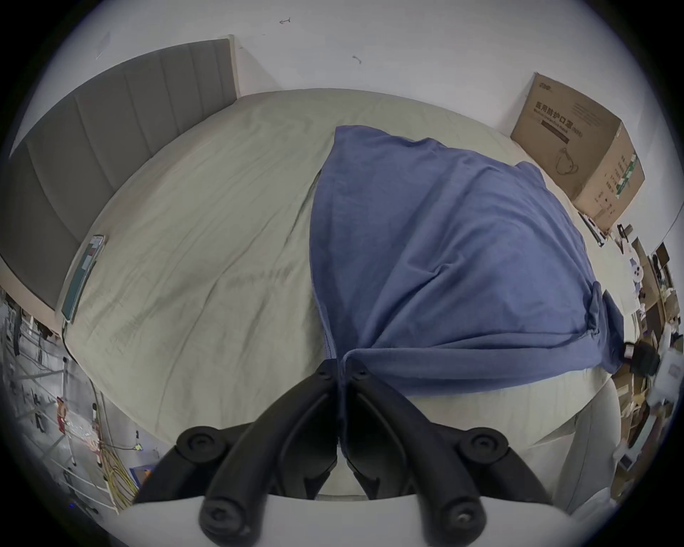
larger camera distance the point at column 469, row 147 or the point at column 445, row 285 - the point at column 469, row 147
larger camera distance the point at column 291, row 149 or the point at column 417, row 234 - the point at column 291, row 149
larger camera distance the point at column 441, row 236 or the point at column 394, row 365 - the point at column 441, row 236
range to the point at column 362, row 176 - 25 cm
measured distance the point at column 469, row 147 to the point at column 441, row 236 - 40 cm
